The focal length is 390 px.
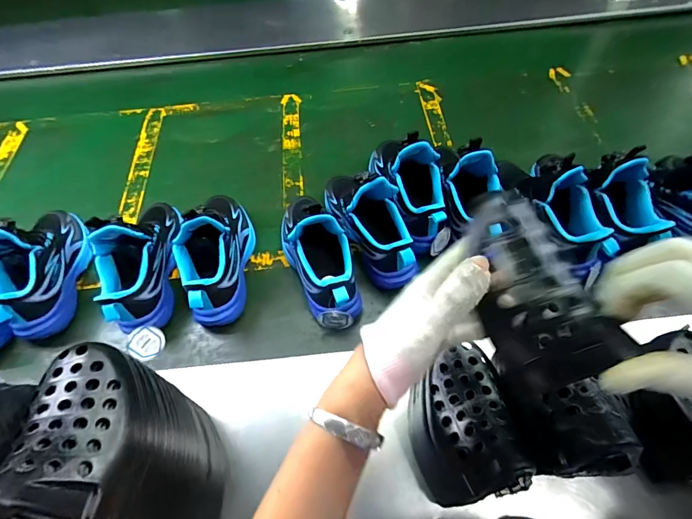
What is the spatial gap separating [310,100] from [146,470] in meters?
0.80

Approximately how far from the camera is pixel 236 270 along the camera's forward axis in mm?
580

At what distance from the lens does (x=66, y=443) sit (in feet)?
0.96

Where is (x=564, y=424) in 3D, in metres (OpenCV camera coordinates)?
(0.178, 0.134, 0.318)

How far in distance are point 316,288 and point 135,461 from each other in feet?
0.91

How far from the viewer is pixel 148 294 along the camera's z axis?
1.813 ft

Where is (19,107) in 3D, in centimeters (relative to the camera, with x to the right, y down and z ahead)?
(-80.8, -37.7, 96.8)

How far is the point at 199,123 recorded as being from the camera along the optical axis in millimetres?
873

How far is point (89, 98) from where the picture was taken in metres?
0.97

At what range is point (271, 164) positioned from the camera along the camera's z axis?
78.9 centimetres

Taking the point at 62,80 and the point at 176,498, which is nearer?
the point at 176,498

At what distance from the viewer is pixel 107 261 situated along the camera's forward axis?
563 millimetres

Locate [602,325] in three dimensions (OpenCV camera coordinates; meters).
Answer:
(0.155, 0.039, 0.236)

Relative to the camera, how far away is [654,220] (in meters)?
0.58

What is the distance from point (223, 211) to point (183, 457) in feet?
1.25

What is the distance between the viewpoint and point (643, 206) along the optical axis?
1.960ft

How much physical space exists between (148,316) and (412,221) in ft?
1.35

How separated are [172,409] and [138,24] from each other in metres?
1.35

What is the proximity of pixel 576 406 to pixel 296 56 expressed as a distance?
38.77 inches

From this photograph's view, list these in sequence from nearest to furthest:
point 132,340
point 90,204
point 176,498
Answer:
1. point 176,498
2. point 132,340
3. point 90,204

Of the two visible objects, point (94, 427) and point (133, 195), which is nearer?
point (94, 427)

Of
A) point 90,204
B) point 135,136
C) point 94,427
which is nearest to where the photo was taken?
point 94,427

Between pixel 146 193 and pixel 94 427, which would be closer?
pixel 94 427
